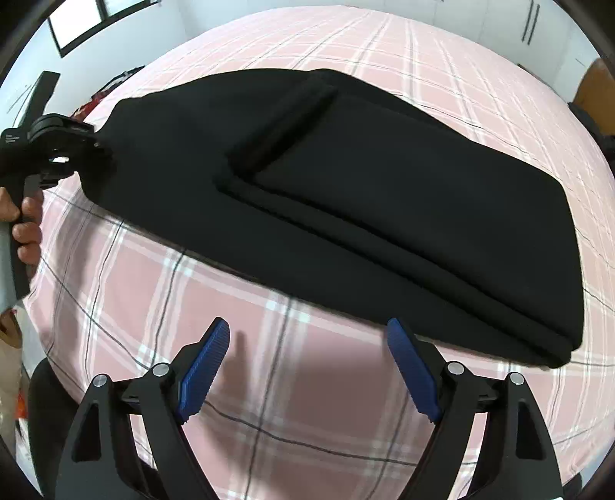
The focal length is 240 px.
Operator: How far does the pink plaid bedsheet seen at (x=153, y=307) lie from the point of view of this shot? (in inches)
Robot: It's about 5.8 in away.
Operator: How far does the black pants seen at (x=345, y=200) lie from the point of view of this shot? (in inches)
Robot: It's about 6.1 in away.
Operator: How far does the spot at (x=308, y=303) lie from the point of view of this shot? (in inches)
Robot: It's about 5.8 in away.
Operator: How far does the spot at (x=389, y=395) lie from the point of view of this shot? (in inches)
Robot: It's about 4.8 in away.
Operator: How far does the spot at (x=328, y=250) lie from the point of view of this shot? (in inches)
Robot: It's about 5.9 in away.
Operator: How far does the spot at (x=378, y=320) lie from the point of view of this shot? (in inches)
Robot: It's about 5.3 in away.
